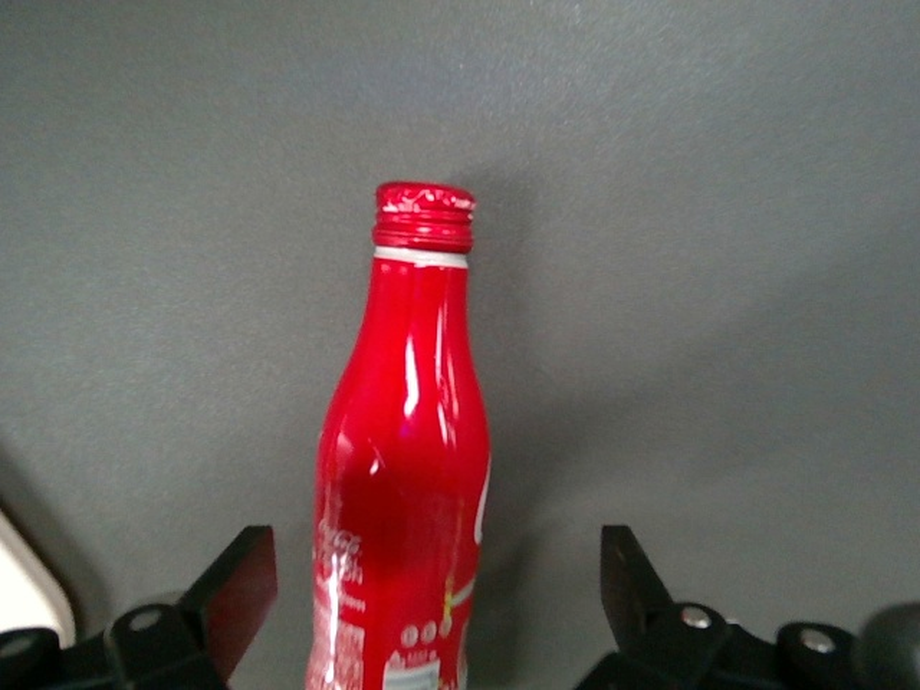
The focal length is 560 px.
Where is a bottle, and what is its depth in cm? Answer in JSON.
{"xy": [404, 456], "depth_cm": 14.5}
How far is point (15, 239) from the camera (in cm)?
18.9
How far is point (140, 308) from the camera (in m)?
0.19
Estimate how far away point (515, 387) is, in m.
0.19
